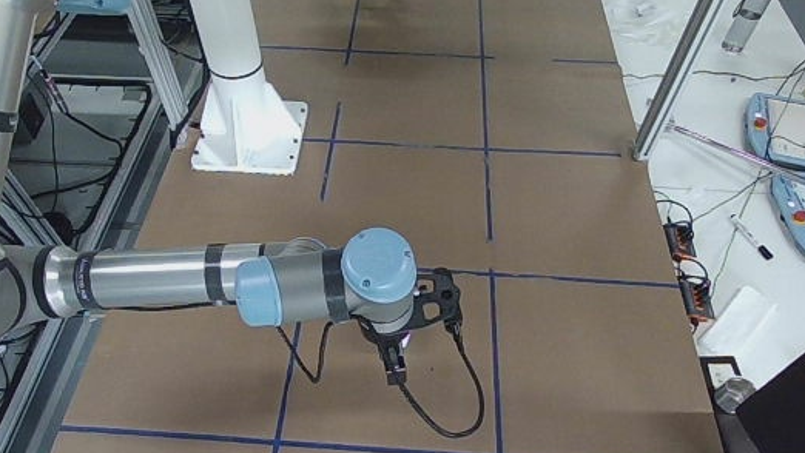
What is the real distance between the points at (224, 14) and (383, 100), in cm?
54.0
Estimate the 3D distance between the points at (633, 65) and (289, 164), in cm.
120.7
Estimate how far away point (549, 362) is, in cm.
111.7
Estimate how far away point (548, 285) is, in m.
1.224
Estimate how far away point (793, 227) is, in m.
1.419
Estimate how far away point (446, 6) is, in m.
1.869
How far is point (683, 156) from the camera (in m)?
1.604
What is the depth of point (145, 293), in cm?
72.6
